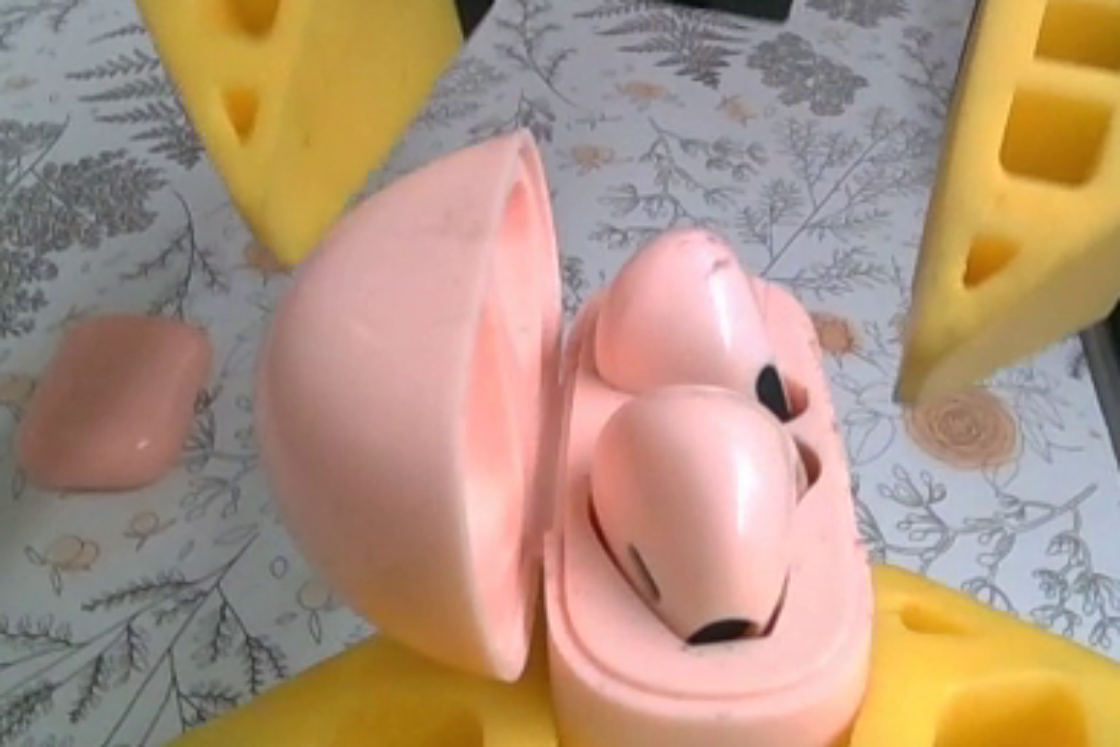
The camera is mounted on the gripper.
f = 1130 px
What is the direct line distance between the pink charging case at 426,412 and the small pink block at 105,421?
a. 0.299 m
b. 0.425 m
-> a
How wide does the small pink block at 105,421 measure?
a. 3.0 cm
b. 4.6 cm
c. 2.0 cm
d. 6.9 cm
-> b
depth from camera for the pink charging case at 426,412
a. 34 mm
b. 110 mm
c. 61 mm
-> c
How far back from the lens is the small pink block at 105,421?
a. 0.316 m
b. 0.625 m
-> a
